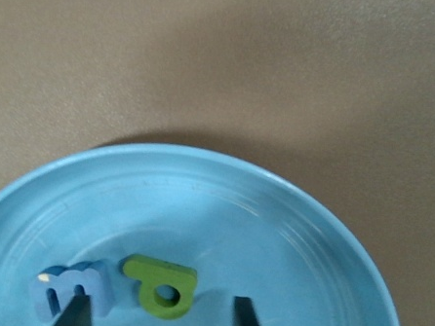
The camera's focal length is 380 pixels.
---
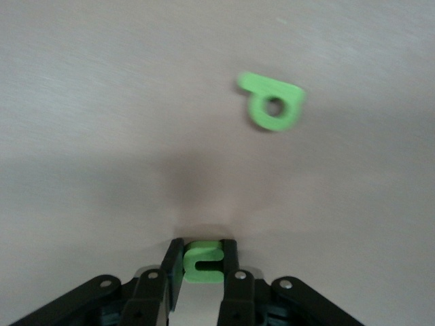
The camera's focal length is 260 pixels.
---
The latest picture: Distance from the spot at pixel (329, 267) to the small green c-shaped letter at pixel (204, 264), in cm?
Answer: approx. 7.4 centimetres
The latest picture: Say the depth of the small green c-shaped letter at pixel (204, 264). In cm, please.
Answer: approx. 15.2 centimetres
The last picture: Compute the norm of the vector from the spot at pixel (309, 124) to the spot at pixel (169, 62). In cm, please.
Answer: approx. 8.0 centimetres
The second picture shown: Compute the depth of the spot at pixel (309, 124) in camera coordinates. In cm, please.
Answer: approx. 13.9 centimetres
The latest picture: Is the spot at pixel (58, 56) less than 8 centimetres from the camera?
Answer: no
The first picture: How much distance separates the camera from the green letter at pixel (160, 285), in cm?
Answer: approx. 16.4 centimetres
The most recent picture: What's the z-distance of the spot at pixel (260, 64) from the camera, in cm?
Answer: approx. 13.4 centimetres
